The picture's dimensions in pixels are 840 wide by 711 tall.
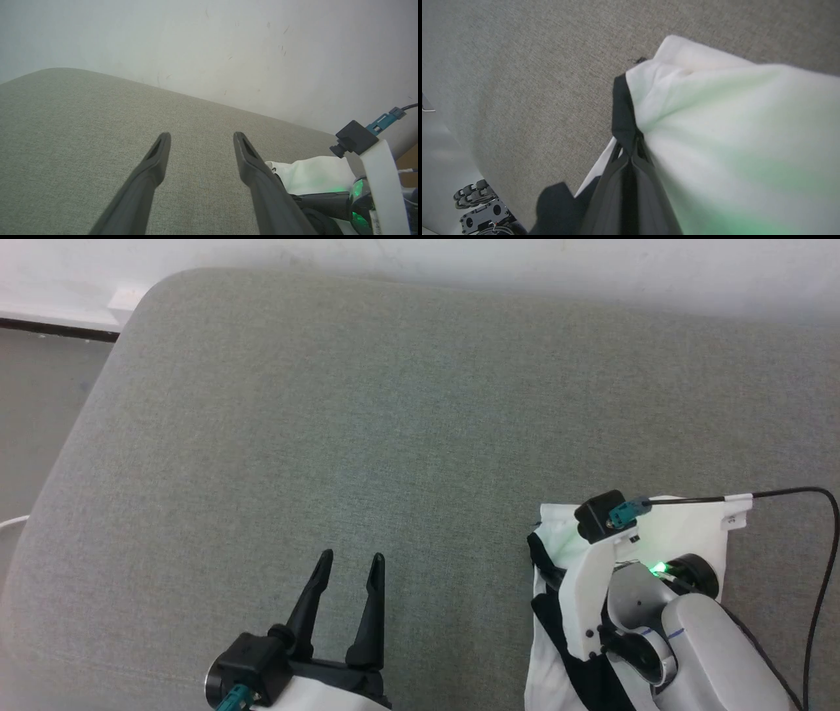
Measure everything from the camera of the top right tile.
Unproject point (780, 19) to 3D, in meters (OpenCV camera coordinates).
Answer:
(0.090, -0.058, 0.090)

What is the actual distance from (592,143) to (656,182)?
0.064 meters

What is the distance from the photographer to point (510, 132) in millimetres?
138

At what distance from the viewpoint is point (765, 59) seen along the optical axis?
0.292ft

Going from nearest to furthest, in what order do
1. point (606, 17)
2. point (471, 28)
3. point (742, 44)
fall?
point (742, 44) < point (606, 17) < point (471, 28)

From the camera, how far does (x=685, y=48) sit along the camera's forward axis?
0.098m

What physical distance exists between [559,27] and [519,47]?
42 millimetres

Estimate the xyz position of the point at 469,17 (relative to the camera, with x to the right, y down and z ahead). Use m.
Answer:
(-0.170, -0.106, 0.160)

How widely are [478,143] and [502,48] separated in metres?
0.097

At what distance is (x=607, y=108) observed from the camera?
0.379 ft

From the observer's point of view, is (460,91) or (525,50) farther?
(460,91)

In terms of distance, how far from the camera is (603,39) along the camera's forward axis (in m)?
0.116

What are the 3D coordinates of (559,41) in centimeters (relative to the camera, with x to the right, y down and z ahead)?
(-5.5, -6.0, 12.4)

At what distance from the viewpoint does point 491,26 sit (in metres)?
0.147

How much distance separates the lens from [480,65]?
0.493ft

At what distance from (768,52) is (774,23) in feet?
0.064

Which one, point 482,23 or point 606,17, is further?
point 482,23

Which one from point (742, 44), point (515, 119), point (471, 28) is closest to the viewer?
point (742, 44)

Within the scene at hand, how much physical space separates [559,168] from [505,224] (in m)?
0.405

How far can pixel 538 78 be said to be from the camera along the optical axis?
0.423ft

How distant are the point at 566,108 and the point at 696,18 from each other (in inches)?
4.30

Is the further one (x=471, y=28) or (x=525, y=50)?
(x=471, y=28)

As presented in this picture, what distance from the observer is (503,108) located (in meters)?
0.140
